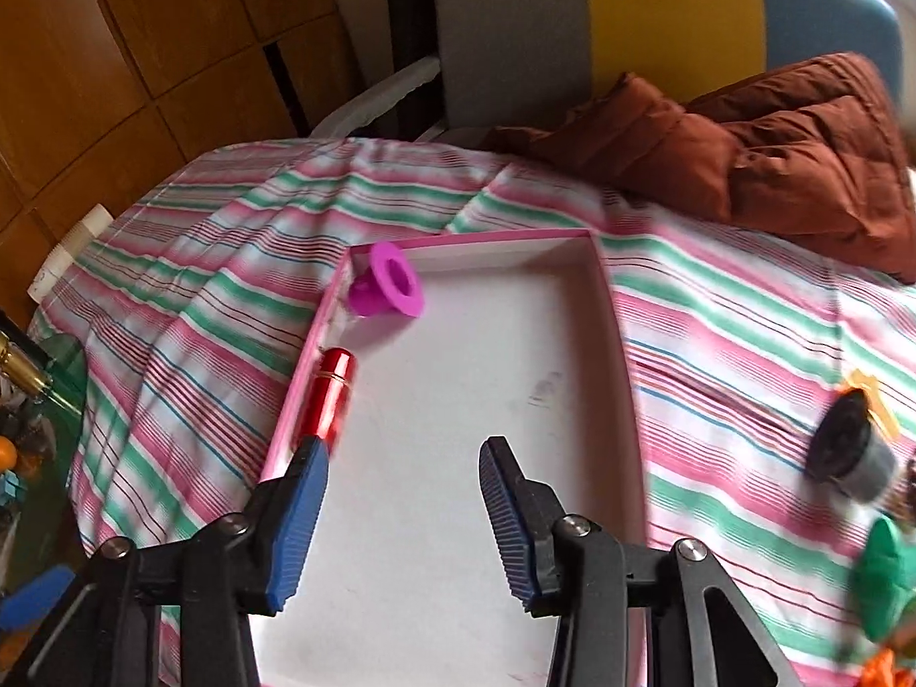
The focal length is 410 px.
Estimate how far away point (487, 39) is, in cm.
74.4
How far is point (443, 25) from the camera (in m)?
0.776
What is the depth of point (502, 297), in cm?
27.8
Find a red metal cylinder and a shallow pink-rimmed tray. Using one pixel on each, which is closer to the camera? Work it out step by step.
Red metal cylinder: at (332, 398), depth ≈ 23.5 cm
Shallow pink-rimmed tray: at (614, 354), depth ≈ 20.8 cm
Depths: 20.8 < 23.5
Answer: shallow pink-rimmed tray
